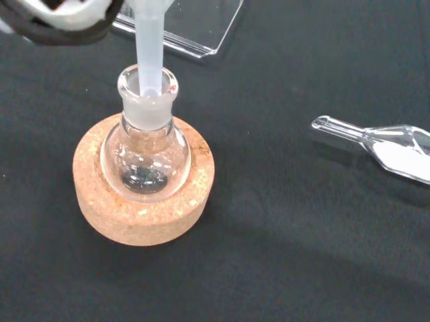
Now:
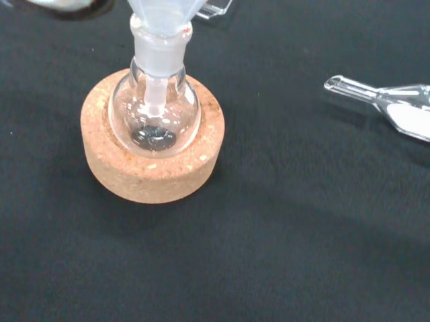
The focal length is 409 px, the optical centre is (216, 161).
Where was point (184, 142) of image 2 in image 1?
[174, 186]
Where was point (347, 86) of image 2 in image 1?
[333, 126]
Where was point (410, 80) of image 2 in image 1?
[396, 118]
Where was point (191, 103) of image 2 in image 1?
[181, 145]
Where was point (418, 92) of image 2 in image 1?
[402, 133]
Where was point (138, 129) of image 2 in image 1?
[130, 174]
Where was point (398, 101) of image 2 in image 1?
[384, 141]
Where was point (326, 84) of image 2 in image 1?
[313, 124]
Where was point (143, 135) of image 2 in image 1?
[134, 179]
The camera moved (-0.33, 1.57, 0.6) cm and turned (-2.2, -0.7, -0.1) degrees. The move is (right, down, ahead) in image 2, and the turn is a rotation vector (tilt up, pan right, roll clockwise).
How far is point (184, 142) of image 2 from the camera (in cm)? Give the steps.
Match in image 1: (174, 186)
Lens distortion: small
Corrected for the turn = (174, 186) rotated by (2.2, 0.7, 0.1) degrees = (179, 170)
Shift in y = 170 − 142 = 28 px
Pixels from centre = 170 − 161 = 9 px
Depth = (focal length × move down − pixels from centre × move ahead) ÷ shift = (409 × 1.57 − 9 × 0.6) ÷ 28 = (642.13 − 5.4) ÷ 28 = 636.73 ÷ 28 = 22.7 cm
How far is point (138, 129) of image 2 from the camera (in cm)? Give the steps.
Match in image 1: (130, 174)
Lens distortion: small
Corrected for the turn = (130, 174) rotated by (2.2, 0.7, 0.1) degrees = (135, 158)
Shift in y = 158 − 129 = 29 px
Pixels from centre = 158 − 161 = -3 px
Depth = (focal length × move down − pixels from centre × move ahead) ÷ shift = (409 × 1.57 − (-3) × 0.6) ÷ 29 = (642.13 − (-1.8)) ÷ 29 = 643.93 ÷ 29 = 22.2 cm
